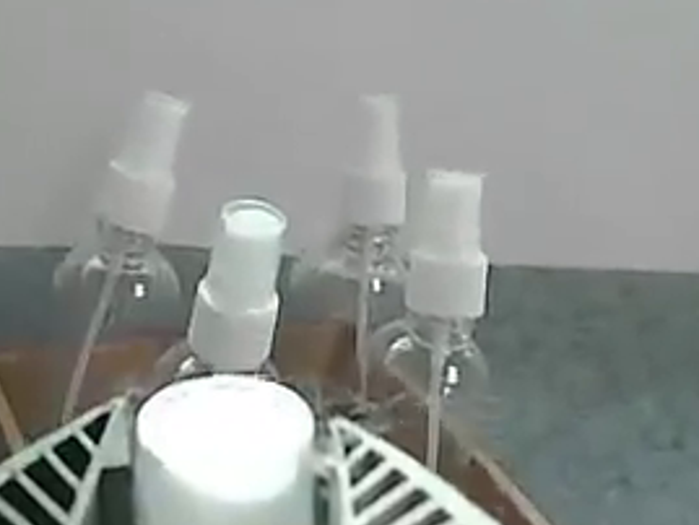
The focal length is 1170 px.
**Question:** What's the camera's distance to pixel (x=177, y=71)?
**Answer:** Depth: 50.3 centimetres.

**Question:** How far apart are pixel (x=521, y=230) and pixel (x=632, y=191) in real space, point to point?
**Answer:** Estimated: 5.8 centimetres.

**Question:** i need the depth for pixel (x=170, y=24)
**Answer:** 49.0 centimetres, roughly.

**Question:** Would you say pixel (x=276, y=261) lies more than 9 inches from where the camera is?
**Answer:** Yes

